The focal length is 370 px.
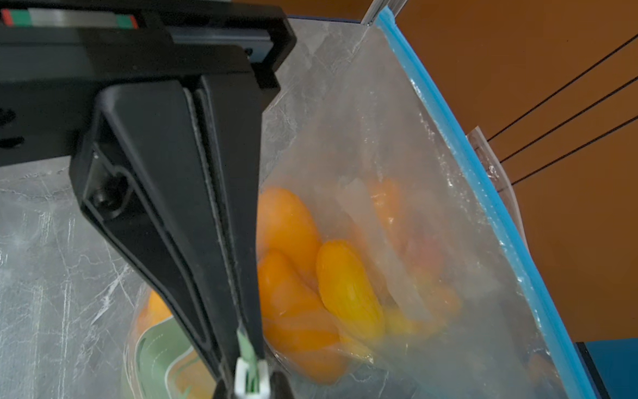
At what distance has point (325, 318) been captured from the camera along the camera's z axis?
14.98 inches

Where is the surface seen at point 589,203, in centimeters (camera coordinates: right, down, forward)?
(32.0, 0.3, 51.4)

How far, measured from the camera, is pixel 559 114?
534 millimetres

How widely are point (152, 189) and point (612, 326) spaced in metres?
0.585

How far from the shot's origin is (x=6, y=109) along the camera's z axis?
69 mm

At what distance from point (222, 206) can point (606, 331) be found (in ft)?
1.868

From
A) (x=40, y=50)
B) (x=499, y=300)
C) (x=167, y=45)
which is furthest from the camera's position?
(x=499, y=300)

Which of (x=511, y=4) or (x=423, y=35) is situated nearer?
(x=511, y=4)

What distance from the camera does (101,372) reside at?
0.360 meters

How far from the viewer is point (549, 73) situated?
538 millimetres

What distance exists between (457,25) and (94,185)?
68.4 cm

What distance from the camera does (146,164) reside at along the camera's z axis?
0.081 metres

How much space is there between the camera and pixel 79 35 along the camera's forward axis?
74mm

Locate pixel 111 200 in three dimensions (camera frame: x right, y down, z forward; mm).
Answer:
(-68, 0, 109)

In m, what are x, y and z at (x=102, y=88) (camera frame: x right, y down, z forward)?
(-0.051, -0.024, 0.077)

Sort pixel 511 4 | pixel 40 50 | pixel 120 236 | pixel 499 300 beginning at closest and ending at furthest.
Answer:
pixel 40 50 < pixel 120 236 < pixel 499 300 < pixel 511 4

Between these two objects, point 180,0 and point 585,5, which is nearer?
point 180,0

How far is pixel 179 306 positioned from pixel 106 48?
6.9 cm

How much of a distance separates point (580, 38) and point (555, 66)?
0.038m

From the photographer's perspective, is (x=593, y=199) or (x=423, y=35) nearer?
(x=593, y=199)

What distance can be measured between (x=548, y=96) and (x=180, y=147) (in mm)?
576

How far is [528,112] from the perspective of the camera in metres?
0.568

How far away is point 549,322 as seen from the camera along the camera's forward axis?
0.749 feet
